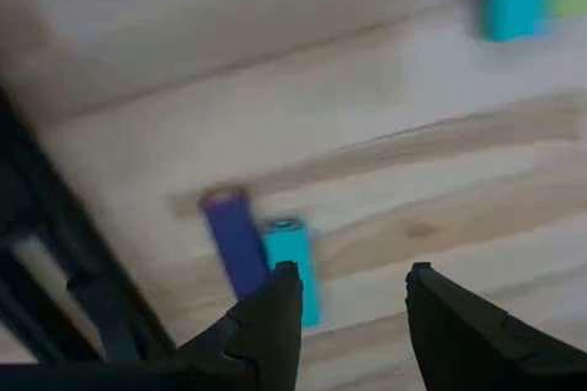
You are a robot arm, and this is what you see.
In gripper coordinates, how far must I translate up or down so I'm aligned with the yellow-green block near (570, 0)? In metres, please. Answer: Up by 0.082 metres
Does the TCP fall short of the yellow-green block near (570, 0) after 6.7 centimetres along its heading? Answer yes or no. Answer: Yes
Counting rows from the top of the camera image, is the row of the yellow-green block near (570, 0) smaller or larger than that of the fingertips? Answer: Smaller
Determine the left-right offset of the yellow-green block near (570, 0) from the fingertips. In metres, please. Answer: Right by 0.100 metres
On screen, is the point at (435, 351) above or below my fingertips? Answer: Below
